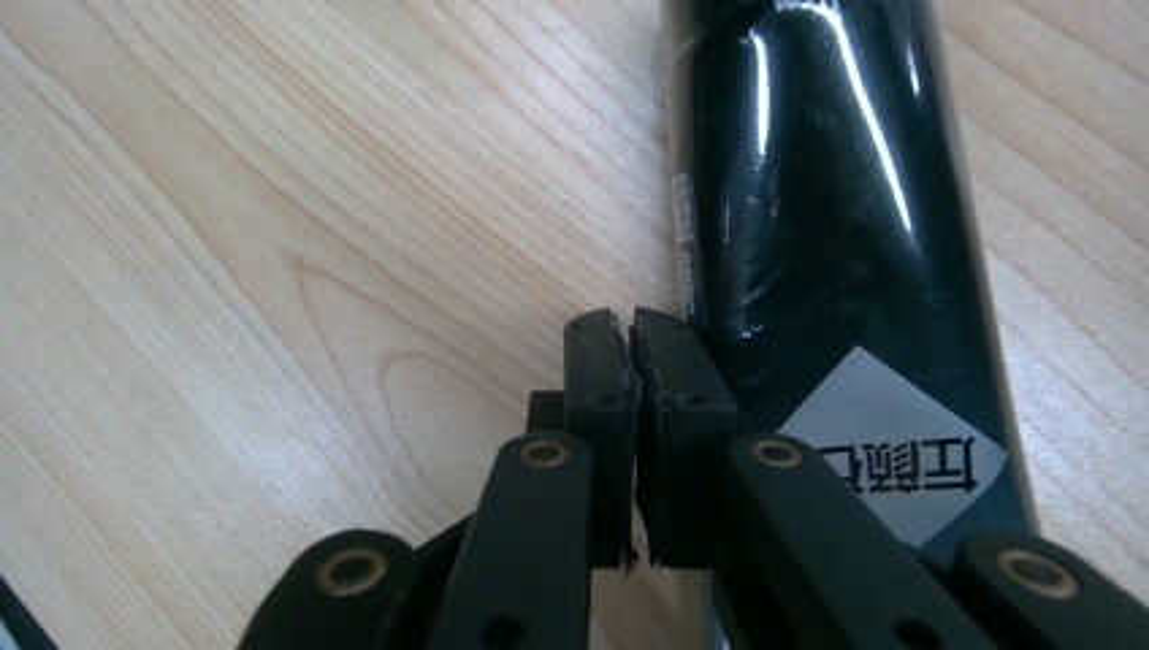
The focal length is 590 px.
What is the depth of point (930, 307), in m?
0.08
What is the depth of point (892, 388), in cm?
8.6
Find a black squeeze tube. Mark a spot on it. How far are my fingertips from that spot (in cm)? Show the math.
Where the fingertips would meet: at (620, 358), depth ≈ 11.2 cm
Black squeeze tube: at (830, 253), depth ≈ 8.6 cm
Forward = object depth - fingertip depth = 8.6 - 11.2 = -2.6 cm
Right of the fingertips ≈ 2.9 cm
Down from the fingertips ≈ -1.7 cm
Straight-line distance = √(forward² + right² + down²) = √((-2.6)² + 2.9² + (-1.7)²) = 4.2 cm
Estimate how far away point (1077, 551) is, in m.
0.10
